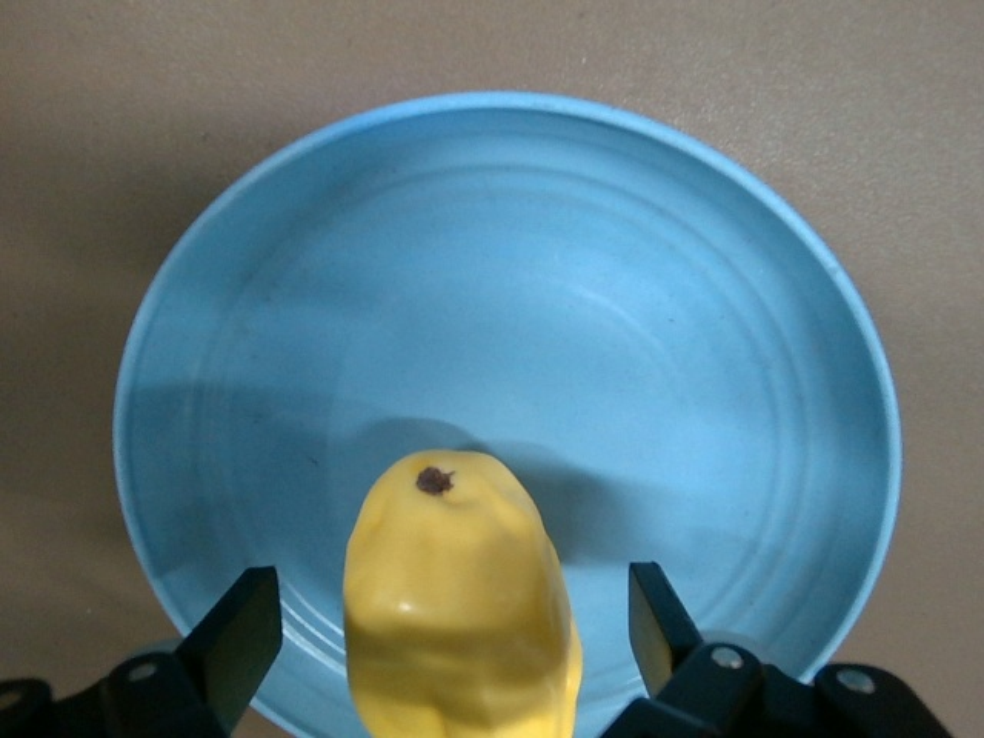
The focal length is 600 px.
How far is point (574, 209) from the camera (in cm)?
14.2
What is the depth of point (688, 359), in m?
0.152
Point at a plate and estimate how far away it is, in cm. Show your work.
Position in the image: (545, 283)
Edge pixels: (116, 415), (897, 415)
Size in the image = 897 - 116 = 781 px
Real size ≈ 18.6 cm
Distance = focal length · real size / size in the image = 600 · 18.6 / 781 = 14.3 cm
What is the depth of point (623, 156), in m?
0.132
